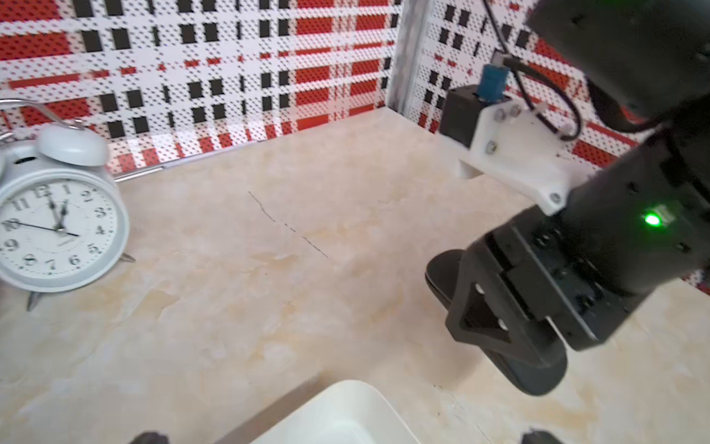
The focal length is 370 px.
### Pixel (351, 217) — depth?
0.472 metres.

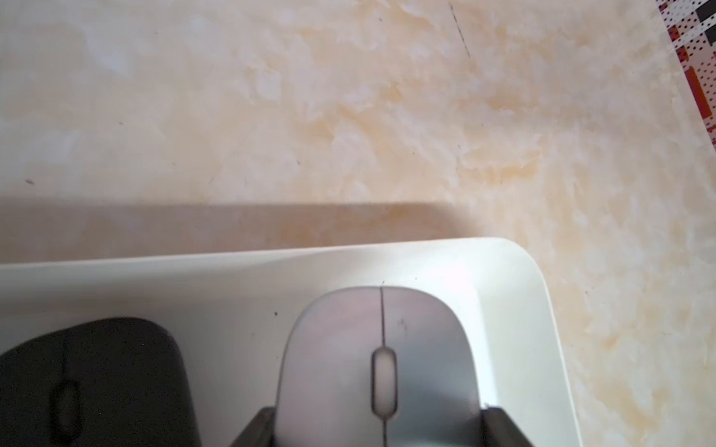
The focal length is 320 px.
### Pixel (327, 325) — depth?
0.090 metres.

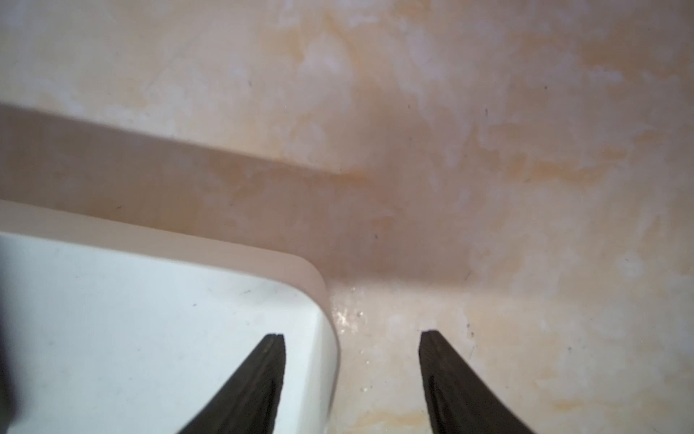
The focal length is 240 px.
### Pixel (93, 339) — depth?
0.116 metres.

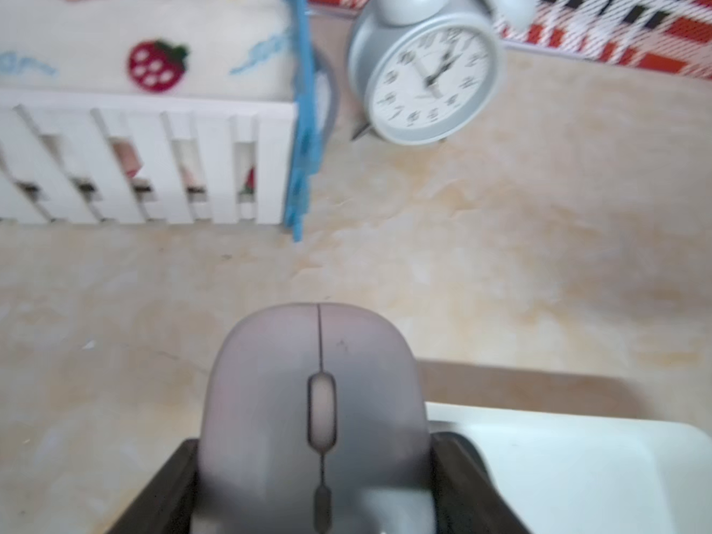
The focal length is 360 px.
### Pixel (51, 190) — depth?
0.191 metres.

